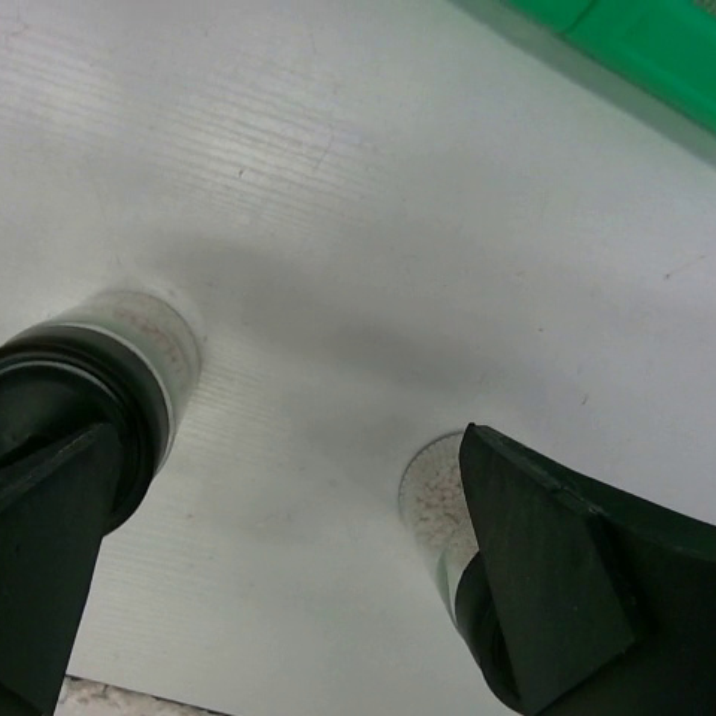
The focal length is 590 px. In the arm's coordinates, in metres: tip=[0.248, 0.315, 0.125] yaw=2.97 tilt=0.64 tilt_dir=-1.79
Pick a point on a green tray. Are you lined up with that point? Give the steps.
Green tray: at (673, 48)
Spot straight below the gripper: (280, 343)
Gap right in the picture ~ 0.144 m
Gap up in the picture ~ 0.114 m
Picture right, in the arm's axes = (cos(yaw), sin(yaw)) = (cos(2.97), sin(2.97)) = (-0.985, 0.171)
Picture up, in the arm's axes = (-sin(yaw), cos(yaw)) = (-0.171, -0.985)
Move = gap right * picture right + gap up * picture up = 0.144 * (-0.985, 0.171) + 0.114 * (-0.171, -0.985) = (-0.161, -0.088) m
Goal = tip + move = (0.248, 0.315) + (-0.161, -0.088) = (0.087, 0.227) m
Distance to move = sqrt((-0.161)**2 + (-0.088)**2) = 0.183 m
Lined up (within 0.02 m)? 0.183 >= 0.02, so no
